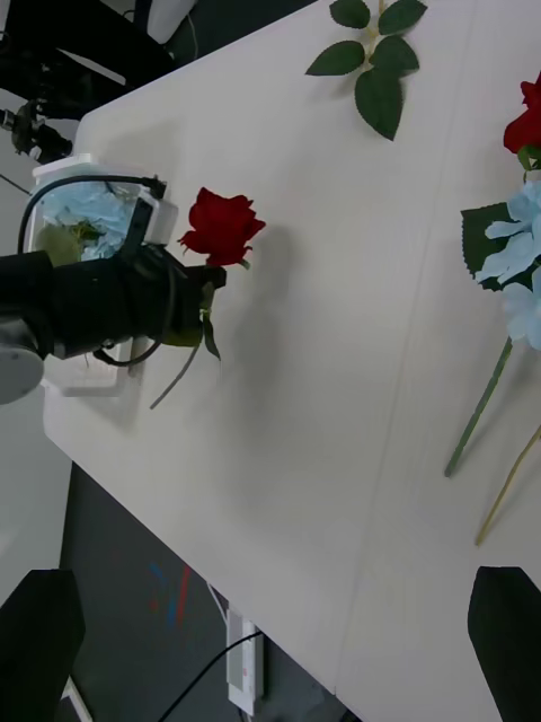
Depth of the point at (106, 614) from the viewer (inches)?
The point at (106, 614) sits about 90.7 inches away.
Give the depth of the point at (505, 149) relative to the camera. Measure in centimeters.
About 35.1 centimeters from the camera.
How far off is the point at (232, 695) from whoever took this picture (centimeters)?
Roughly 148.2 centimeters.
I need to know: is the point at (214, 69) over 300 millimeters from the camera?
Yes.
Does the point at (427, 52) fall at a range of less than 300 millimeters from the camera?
No.
